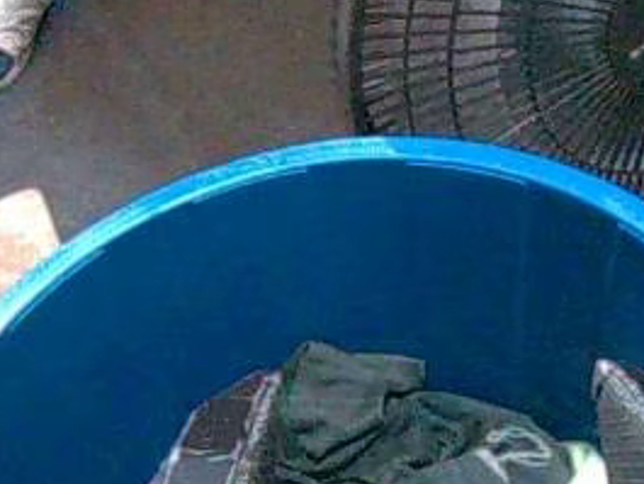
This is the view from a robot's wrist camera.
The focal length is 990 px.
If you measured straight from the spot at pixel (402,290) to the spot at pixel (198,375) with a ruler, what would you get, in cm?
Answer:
10.2 cm.
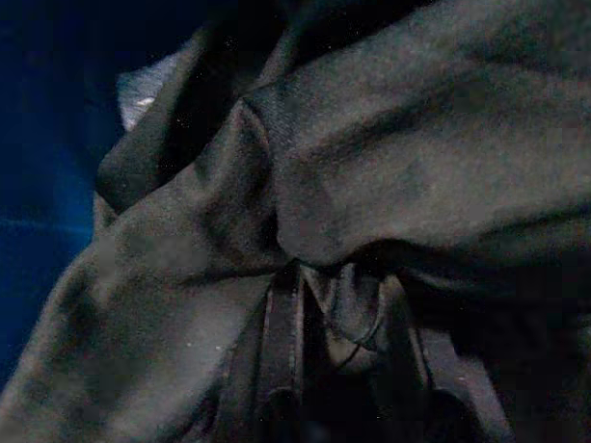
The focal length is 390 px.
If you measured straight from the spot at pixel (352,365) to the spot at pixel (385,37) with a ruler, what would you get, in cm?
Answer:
7.2 cm.
